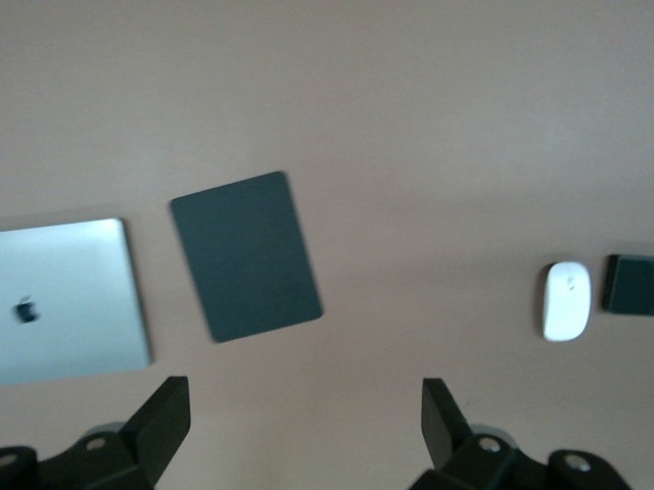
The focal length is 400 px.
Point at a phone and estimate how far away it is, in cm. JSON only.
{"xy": [629, 284], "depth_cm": 55.1}
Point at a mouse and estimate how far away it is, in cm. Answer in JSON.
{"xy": [567, 300], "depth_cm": 53.7}
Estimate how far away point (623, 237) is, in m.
0.55
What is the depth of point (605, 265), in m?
0.56
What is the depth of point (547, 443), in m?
0.59
